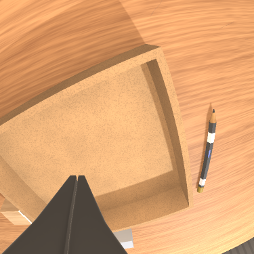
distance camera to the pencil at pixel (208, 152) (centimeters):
22
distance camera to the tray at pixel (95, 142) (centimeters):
19
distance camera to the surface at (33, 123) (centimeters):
17
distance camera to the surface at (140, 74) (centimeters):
16
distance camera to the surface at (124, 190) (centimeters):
24
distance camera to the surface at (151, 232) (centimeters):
33
